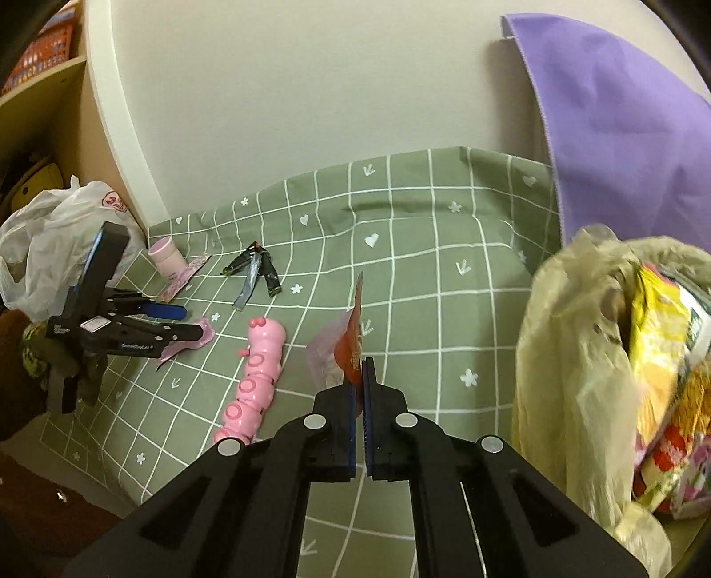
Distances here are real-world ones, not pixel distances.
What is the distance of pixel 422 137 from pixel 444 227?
0.384 feet

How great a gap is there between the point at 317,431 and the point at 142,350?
0.213 metres

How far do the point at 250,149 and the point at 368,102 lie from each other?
0.176 m

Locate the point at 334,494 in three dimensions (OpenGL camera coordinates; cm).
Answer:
(-1.6, -13.6, -15.3)

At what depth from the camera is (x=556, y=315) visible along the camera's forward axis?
0.119m

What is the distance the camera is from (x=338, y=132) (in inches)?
11.49

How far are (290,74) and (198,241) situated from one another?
316 millimetres

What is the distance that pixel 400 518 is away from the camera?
132 millimetres

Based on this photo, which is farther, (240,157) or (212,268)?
(212,268)

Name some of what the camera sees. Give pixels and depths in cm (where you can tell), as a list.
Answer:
- white plastic bag (53, 235)
- purple cloth (622, 124)
- green checked cloth (422, 275): 25.2 cm
- thin purple-and-red snack pouch (349, 347)

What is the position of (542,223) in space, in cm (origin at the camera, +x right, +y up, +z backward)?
(18.3, 7.3, -21.9)

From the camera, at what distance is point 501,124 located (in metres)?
0.239

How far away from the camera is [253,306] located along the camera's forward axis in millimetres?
308

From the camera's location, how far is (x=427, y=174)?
276mm

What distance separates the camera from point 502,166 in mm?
226

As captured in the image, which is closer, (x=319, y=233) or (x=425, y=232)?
(x=425, y=232)

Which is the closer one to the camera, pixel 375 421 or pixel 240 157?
pixel 375 421

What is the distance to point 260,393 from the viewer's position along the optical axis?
205 mm
